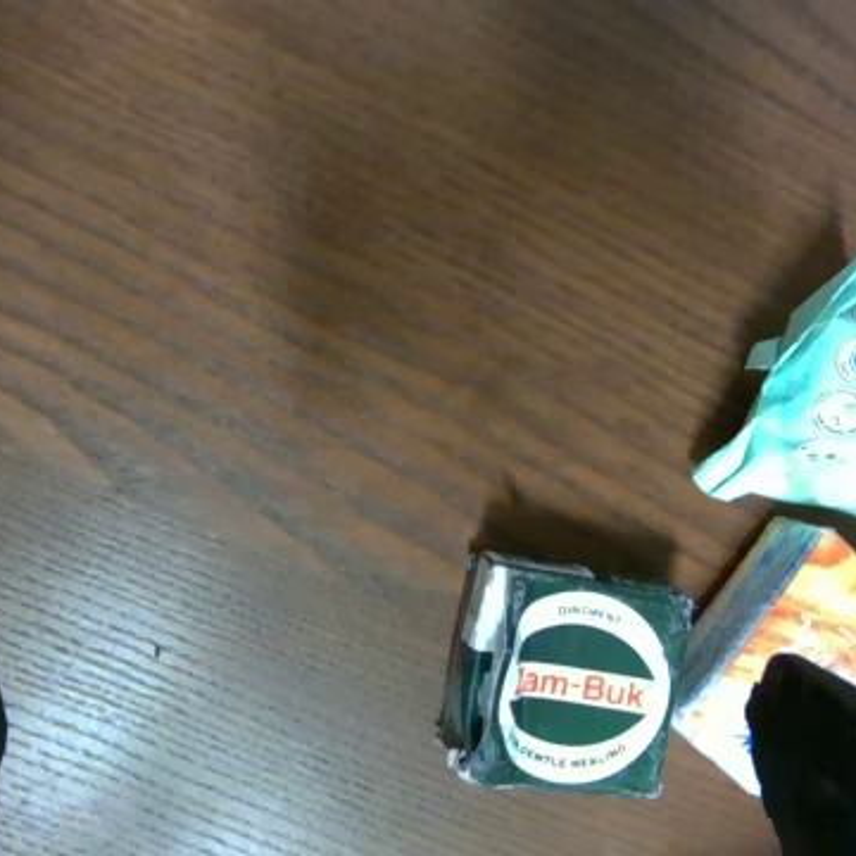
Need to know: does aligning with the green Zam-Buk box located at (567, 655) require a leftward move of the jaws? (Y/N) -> N
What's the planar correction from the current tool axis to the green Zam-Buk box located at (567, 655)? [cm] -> right by 5.6 cm and down by 8.0 cm
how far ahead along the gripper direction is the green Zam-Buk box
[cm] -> about 9.6 cm
